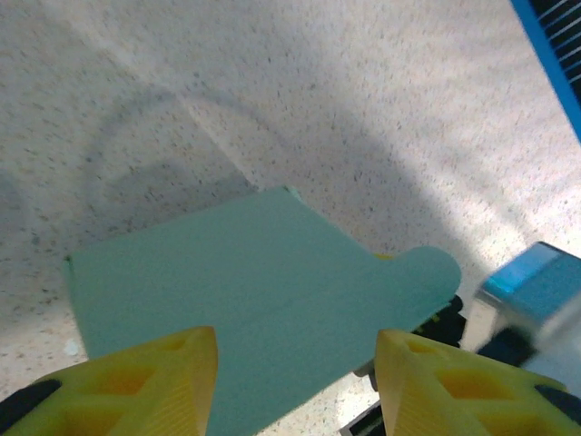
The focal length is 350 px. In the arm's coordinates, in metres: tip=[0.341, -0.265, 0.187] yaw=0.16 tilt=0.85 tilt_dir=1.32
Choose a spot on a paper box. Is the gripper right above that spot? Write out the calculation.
Paper box: pixel (246, 291)
Going straight down, the gripper lands at: (238, 338)
Gap right in the image ≈ 0.012 m
Gap up in the image ≈ 0.021 m
Image right, in the arm's axes = (cos(yaw), sin(yaw)) = (cos(0.16), sin(0.16)) = (0.987, 0.159)
Image up, in the arm's axes = (-sin(yaw), cos(yaw)) = (-0.159, 0.987)
Move = gap right × image right + gap up × image up = 0.012 × (0.987, 0.159) + 0.021 × (-0.159, 0.987) = (0.009, 0.023) m
Target = tip + move = (0.341, -0.265) + (0.009, 0.023) = (0.350, -0.242) m
Distance to move = √(0.009² + 0.023²) = 0.025 m
Lined up (within 0.02 m)? 0.025 ≥ 0.02, so no
